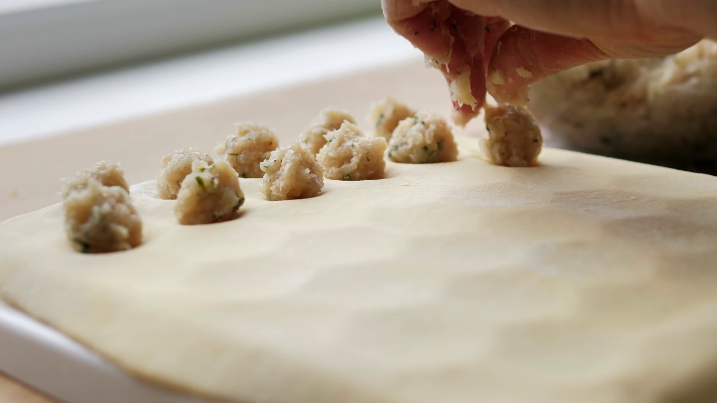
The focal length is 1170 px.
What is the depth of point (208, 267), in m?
0.297
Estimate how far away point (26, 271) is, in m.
0.306
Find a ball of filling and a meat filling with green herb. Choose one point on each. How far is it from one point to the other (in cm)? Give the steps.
Ball of filling: pixel (101, 218), depth ≈ 31.1 cm
Meat filling with green herb: pixel (209, 194), depth ≈ 32.6 cm
Difference in the image plane ≈ 2.7 cm
Depth difference = 32.6 - 31.1 = 1.5 cm
Distance = √(difference in the image plane² + depth difference²) = √(2.7² + 1.5²) = 3.1 cm
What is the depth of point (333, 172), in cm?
37.1
